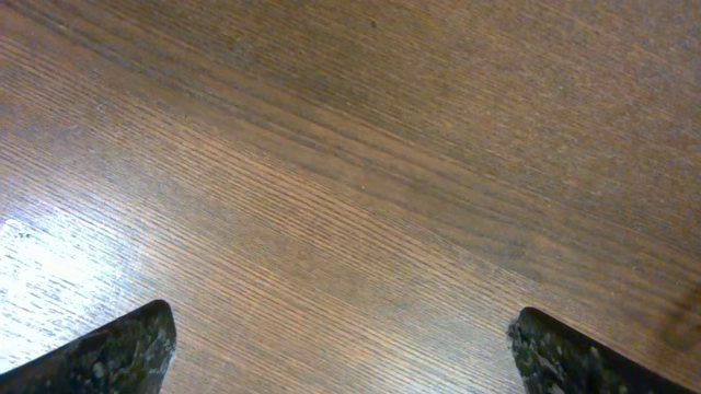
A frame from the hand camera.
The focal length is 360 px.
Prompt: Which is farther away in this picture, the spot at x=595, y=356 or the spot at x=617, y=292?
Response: The spot at x=617, y=292

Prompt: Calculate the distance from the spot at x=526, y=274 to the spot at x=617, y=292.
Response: About 45 mm

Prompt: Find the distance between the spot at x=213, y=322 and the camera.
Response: About 174 mm

